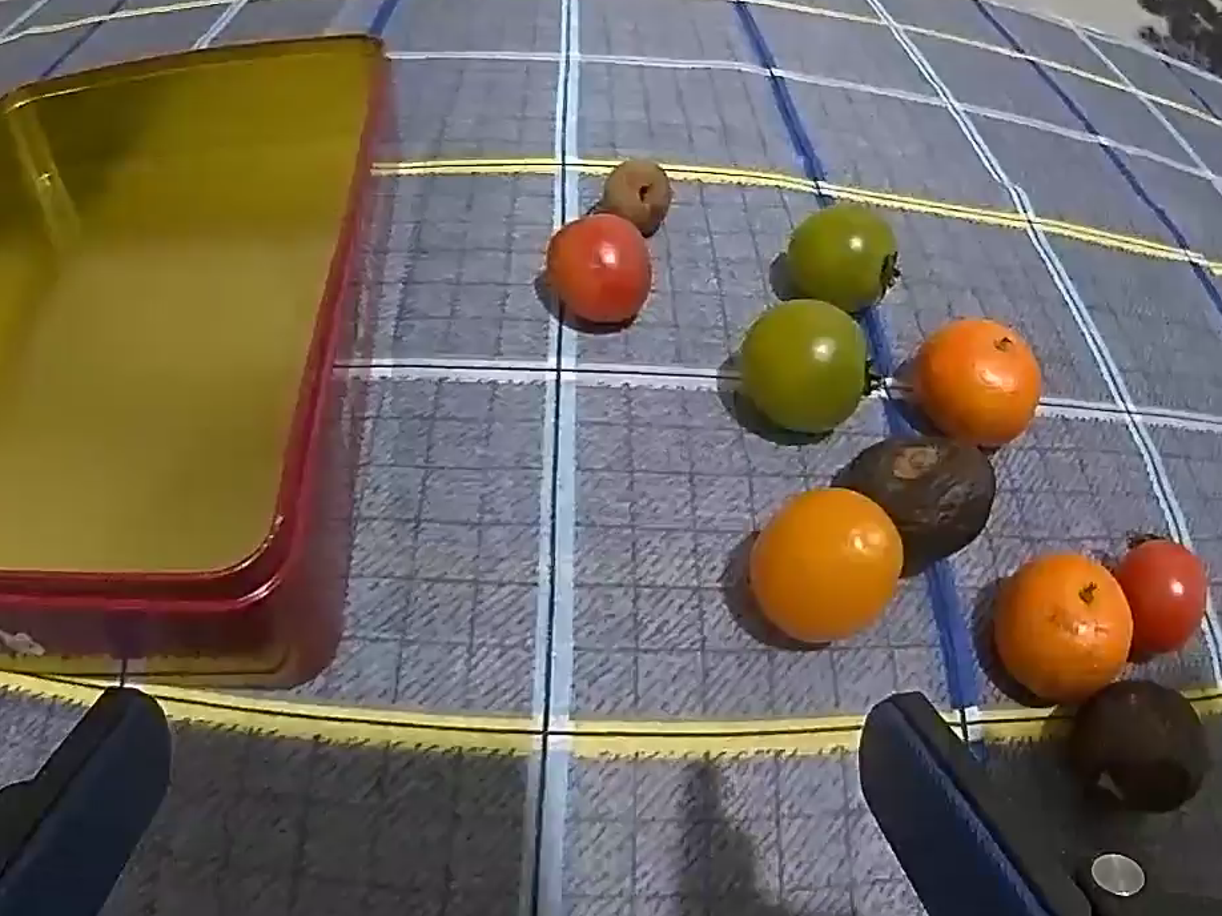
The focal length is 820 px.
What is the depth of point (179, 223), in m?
0.29
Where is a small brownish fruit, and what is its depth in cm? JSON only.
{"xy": [638, 188], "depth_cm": 26.5}
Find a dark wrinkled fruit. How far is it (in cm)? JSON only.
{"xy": [1141, 752], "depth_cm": 13.6}
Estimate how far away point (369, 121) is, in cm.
23.9
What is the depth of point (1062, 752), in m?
0.16
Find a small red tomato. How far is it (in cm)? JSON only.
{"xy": [593, 260], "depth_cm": 23.4}
